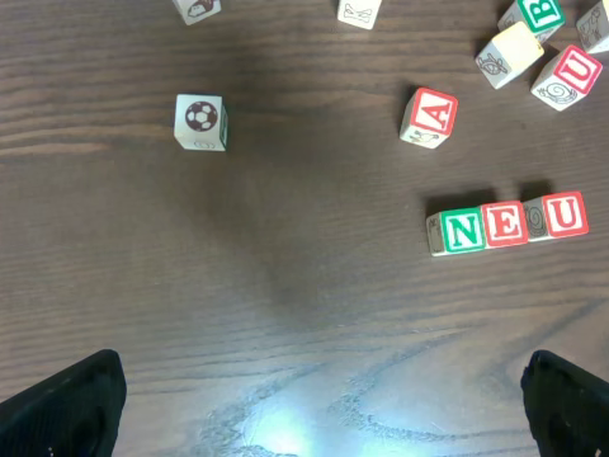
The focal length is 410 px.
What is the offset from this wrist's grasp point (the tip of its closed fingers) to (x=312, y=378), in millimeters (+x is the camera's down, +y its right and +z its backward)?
(72, 3, -194)

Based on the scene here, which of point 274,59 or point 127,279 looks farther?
point 274,59

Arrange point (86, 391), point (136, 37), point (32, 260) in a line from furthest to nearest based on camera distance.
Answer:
point (136, 37)
point (32, 260)
point (86, 391)

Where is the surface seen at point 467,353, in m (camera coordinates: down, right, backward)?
(0.091, 0.119, -0.295)

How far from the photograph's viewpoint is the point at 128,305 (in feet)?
0.954

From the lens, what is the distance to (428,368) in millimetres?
293

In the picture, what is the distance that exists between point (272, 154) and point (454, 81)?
15.5 centimetres

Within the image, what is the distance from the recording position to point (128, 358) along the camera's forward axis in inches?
11.27

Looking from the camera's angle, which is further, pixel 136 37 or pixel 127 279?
pixel 136 37

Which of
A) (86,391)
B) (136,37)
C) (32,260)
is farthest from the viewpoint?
(136,37)

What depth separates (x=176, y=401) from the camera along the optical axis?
284 millimetres

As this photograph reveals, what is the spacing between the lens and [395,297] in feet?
0.978

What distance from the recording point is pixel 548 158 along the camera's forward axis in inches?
12.44

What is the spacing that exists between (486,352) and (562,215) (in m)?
0.112

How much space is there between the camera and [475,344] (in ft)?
0.971

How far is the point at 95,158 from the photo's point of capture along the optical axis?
302 mm

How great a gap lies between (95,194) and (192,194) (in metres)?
0.068

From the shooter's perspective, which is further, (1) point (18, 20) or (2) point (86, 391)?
(1) point (18, 20)

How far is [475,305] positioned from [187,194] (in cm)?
22.6

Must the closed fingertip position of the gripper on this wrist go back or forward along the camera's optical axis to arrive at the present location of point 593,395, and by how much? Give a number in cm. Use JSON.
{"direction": "back", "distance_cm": 2.6}

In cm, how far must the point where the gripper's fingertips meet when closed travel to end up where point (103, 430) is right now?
4.8

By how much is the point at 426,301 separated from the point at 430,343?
0.099ft

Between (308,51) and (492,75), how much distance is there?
144mm

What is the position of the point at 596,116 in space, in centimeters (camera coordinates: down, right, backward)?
(-9.1, 23.7, -32.2)

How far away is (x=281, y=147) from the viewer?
308mm

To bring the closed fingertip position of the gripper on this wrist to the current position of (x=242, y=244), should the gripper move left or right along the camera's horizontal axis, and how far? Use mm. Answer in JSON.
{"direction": "left", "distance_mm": 47}

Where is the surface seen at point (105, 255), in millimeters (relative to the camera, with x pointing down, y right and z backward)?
(19, -139, -294)
